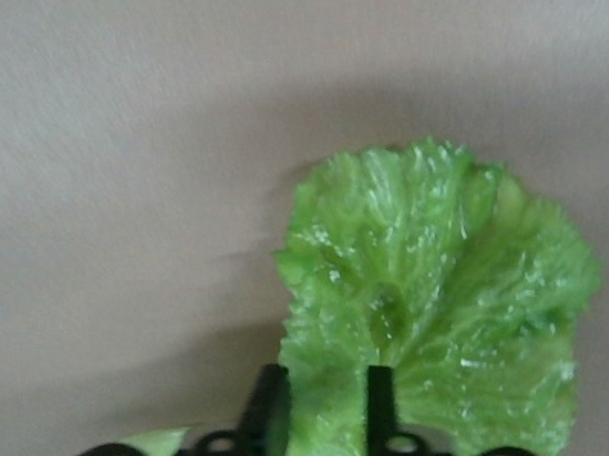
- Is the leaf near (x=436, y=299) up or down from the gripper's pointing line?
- up
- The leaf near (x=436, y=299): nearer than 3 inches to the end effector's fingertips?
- yes
